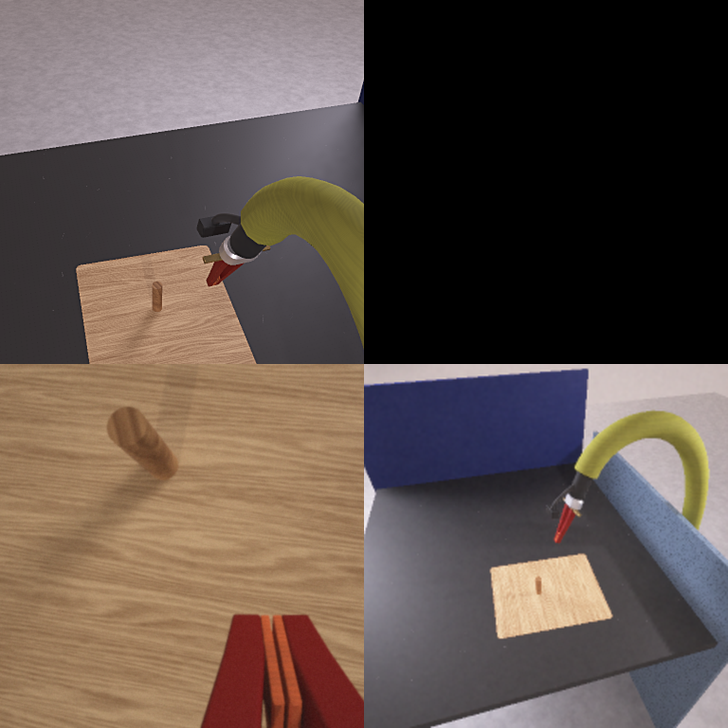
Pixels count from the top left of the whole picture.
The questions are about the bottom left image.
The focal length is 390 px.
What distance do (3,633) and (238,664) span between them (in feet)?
0.760

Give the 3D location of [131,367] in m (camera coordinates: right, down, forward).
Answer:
(-0.033, -0.119, 0.266)

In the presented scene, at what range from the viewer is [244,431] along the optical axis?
24.6cm

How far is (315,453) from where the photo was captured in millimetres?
235

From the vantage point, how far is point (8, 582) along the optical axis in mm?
273

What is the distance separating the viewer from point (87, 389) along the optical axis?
272mm

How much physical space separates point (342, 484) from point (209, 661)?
135 mm

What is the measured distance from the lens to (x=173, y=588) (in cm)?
24.8

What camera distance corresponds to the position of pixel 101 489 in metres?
0.264

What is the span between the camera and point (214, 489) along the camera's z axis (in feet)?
0.812

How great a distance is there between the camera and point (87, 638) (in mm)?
258

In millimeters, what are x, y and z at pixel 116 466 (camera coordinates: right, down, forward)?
(-42, -52, 263)

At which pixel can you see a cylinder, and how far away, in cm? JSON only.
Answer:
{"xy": [142, 442], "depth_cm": 19.3}
